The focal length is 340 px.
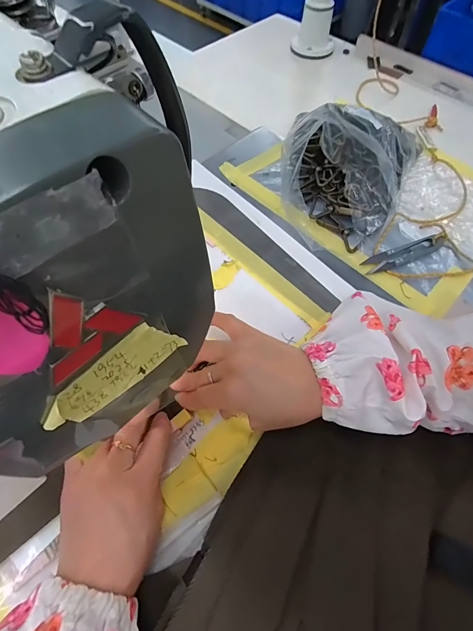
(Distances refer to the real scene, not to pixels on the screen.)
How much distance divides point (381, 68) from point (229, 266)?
526 mm

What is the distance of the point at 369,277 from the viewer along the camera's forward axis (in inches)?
14.56

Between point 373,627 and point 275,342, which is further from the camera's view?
point 275,342

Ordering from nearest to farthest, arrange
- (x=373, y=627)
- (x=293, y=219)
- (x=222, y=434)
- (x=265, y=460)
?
(x=373, y=627) → (x=265, y=460) → (x=222, y=434) → (x=293, y=219)

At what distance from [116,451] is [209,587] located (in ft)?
0.332

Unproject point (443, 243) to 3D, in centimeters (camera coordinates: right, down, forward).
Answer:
(23.8, -8.2, 38.7)

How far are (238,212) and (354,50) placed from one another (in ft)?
1.581

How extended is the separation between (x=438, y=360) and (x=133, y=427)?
0.224 m

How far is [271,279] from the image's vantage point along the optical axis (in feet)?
1.196

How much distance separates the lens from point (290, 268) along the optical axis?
373 millimetres

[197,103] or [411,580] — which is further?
[197,103]

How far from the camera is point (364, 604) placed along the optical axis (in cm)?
18.2

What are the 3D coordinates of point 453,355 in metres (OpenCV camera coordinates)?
(0.153, 0.028, 0.236)

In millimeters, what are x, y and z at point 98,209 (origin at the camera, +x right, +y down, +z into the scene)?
(-36, -28, 88)

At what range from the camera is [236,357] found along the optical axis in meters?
0.251

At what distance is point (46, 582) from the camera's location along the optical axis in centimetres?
20.9

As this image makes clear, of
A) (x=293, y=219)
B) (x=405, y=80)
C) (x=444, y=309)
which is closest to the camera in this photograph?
(x=444, y=309)

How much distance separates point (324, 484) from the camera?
0.755 feet

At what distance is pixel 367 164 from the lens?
0.417m

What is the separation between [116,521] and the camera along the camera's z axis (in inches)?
8.47

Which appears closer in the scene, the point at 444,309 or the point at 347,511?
the point at 347,511

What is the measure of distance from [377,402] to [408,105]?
553 millimetres

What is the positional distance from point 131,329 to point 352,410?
172 mm
